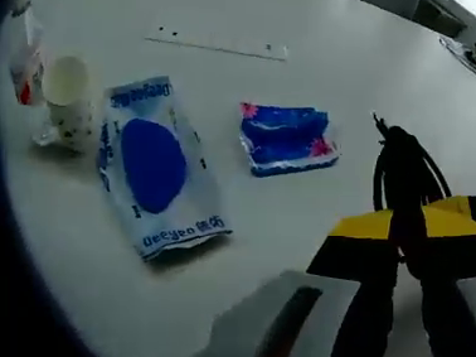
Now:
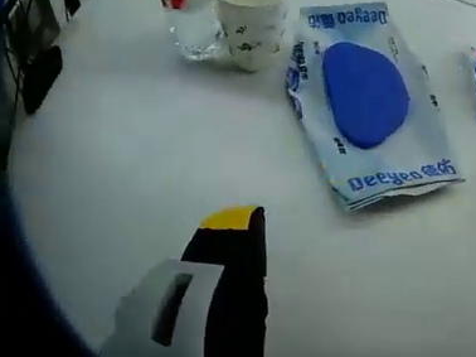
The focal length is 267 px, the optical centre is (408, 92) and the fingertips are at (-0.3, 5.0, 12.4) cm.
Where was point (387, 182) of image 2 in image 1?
[167, 238]
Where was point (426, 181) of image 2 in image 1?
[197, 235]
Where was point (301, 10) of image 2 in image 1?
[105, 93]
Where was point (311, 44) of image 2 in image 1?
[113, 124]
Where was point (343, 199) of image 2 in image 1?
[139, 254]
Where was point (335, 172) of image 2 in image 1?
[134, 233]
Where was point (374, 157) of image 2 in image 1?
[161, 218]
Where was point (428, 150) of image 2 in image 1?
[200, 209]
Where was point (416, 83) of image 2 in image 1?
[190, 149]
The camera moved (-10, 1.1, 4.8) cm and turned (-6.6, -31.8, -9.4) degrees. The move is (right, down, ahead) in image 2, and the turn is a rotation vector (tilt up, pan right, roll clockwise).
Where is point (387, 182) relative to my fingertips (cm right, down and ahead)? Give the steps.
Same point in image 1: (167, 238)
Lens distortion: too large to triangulate
Estimated depth ≈ 17.6 cm
Right of the camera ≈ -1.4 cm
Down from the camera ≈ 6.2 cm
Offset = (right, down, depth) - fingertips = (-1.4, 6.2, 17.6) - (-0.3, 5.0, 12.4) = (-1.1, 1.2, 5.2) cm
Between the fingers? no
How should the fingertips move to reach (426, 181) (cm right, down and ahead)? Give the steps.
Same point in image 1: (197, 235)
Lens distortion: too large to triangulate
Estimated depth ≈ 18.9 cm
Right of the camera ≈ 1.3 cm
Down from the camera ≈ 6.5 cm
Offset = (right, down, depth) - fingertips = (1.3, 6.5, 18.9) - (-0.3, 5.0, 12.4) = (1.6, 1.5, 6.5) cm
Between the fingers? no
